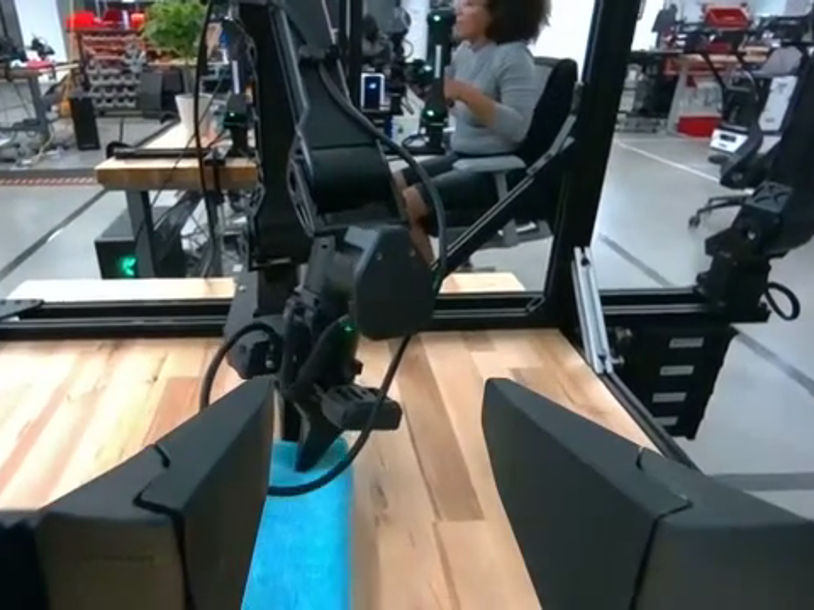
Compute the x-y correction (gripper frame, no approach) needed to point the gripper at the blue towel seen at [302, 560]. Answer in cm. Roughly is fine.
It's 4 cm to the left and 25 cm down in the gripper's frame.
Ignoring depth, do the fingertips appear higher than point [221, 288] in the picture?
No.
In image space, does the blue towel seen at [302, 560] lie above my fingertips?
No.
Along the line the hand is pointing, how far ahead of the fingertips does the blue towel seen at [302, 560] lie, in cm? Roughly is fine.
21 cm.
